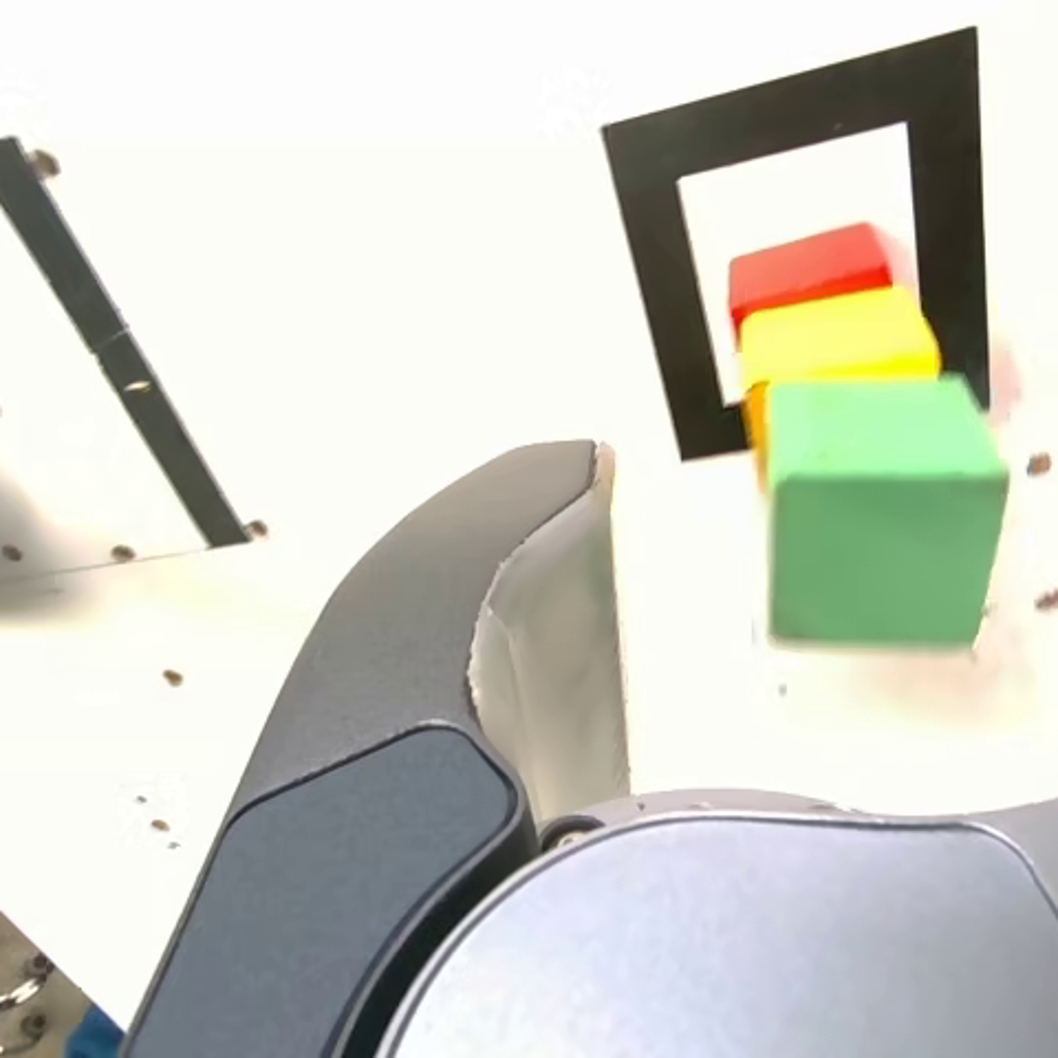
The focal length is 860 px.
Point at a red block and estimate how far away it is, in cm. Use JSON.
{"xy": [834, 263], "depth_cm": 21.8}
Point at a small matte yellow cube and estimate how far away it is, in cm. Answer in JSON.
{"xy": [871, 331], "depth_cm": 19.0}
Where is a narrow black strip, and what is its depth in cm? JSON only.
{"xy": [1, 159], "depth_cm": 26.1}
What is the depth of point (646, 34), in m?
0.22
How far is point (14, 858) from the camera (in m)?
0.49
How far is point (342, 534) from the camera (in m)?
0.32
